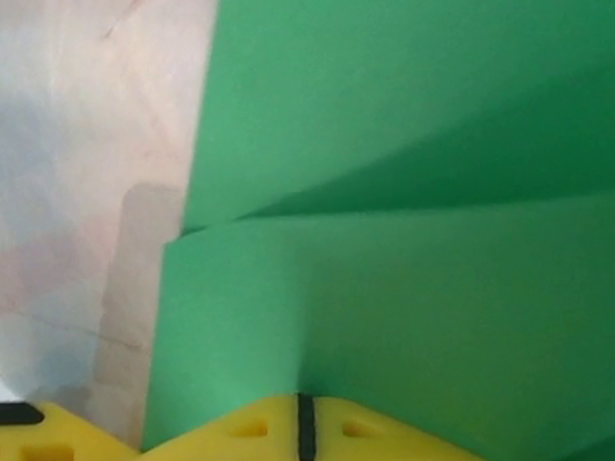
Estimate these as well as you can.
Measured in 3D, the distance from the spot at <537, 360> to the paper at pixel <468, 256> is 1.3 centimeters.
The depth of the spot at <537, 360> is 6.6 centimeters.
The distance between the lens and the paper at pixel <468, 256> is 6.6 centimeters.
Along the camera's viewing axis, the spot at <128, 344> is 12.7 centimeters out.
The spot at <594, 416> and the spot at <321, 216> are 3.6 centimeters apart.
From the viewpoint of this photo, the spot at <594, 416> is 6.4 centimeters away.
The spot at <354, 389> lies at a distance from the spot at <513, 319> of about 2.8 centimeters.
